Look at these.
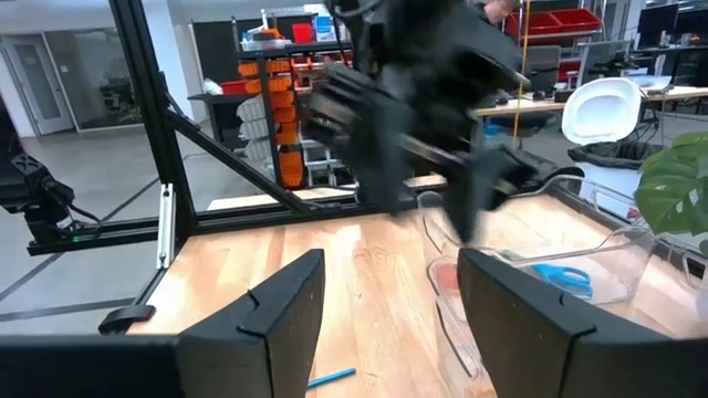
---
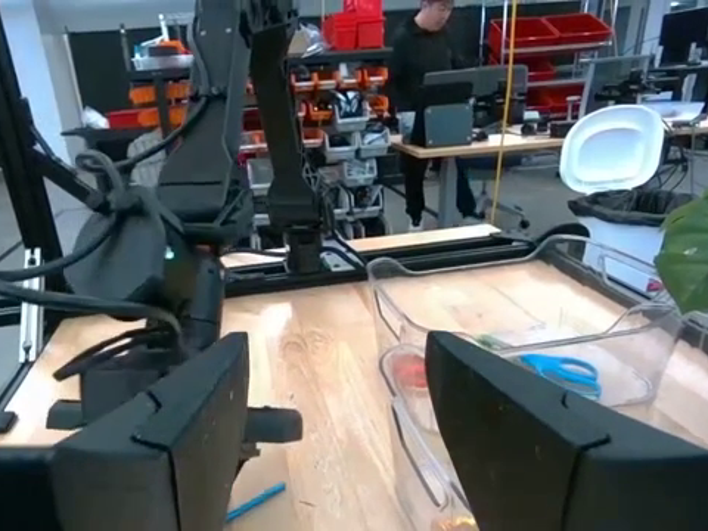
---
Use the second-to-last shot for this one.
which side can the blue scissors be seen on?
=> right
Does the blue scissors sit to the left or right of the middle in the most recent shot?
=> right
